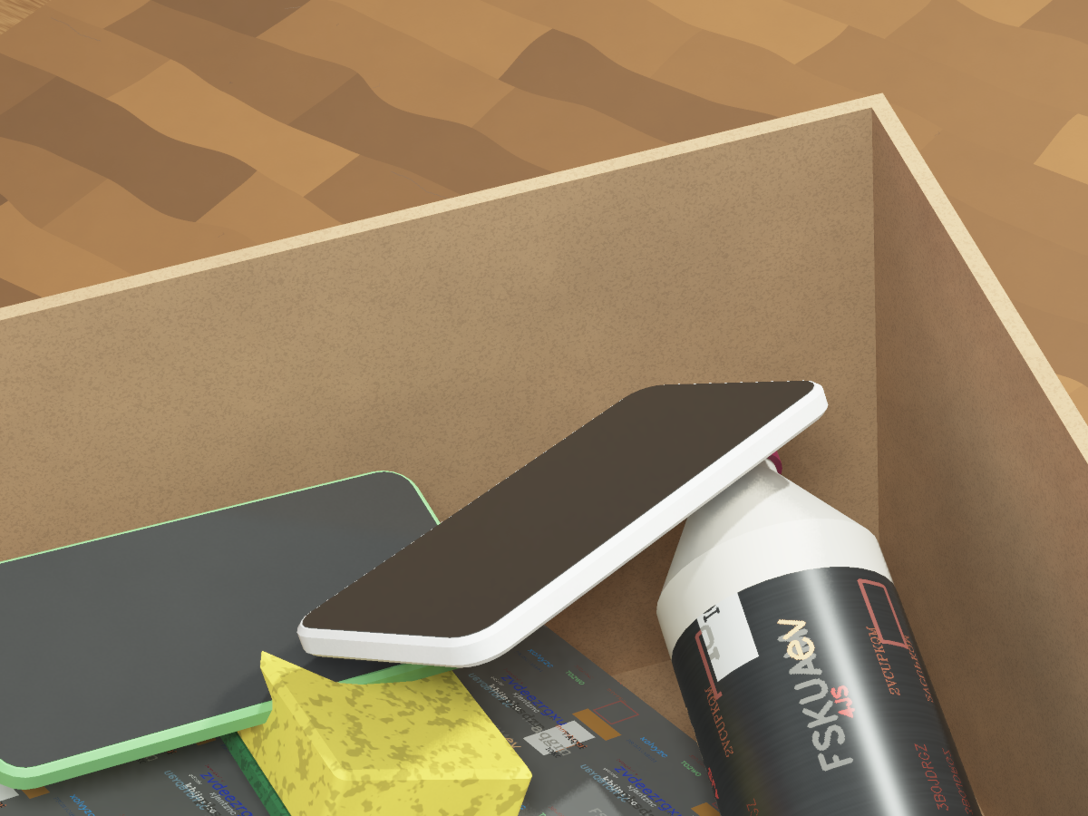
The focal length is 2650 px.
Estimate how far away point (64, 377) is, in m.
0.766
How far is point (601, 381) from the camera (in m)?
0.822
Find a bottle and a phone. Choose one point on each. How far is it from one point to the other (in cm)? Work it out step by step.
Bottle: pixel (802, 663), depth ≈ 70.3 cm
Phone: pixel (559, 524), depth ≈ 70.1 cm
Gap across the image ≈ 7.4 cm
Depth gap = 70.3 - 70.1 = 0.2 cm
Total distance = √(gap across the image² + depth gap²) = √(7.4² + 0.2²) = 7.4 cm
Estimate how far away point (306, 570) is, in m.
0.745
